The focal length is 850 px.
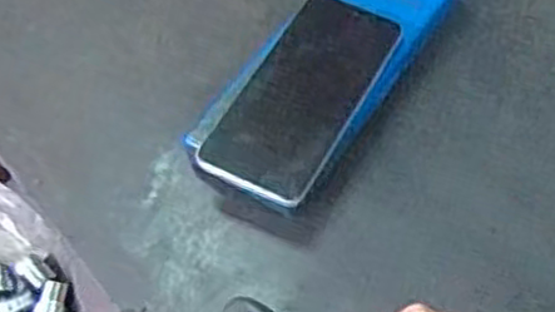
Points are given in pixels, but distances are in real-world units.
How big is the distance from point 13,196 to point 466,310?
1.064 feet

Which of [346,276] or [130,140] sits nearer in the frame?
[346,276]

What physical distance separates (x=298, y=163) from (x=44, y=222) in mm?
188

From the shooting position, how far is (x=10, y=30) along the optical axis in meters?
0.67

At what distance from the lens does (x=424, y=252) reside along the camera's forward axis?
542 millimetres

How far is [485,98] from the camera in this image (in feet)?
2.01

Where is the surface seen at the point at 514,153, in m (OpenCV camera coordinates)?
(0.169, -0.002, 0.589)

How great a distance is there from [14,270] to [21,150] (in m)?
0.08

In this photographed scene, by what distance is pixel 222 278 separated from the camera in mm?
543

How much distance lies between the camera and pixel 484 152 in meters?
0.59

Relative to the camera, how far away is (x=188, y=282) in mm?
544

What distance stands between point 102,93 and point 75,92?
0.069ft

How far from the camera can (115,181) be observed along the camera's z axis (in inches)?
23.32

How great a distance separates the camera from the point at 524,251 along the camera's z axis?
1.777 ft

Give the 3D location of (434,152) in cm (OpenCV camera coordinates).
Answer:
(10.9, -0.3, 58.2)

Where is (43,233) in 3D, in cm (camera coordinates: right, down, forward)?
(-15.9, 5.3, 61.1)

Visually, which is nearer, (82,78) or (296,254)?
(296,254)

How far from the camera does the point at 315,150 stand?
0.55m

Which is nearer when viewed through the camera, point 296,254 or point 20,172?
point 296,254

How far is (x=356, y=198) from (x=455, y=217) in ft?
0.22

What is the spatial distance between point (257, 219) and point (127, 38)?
18.8cm
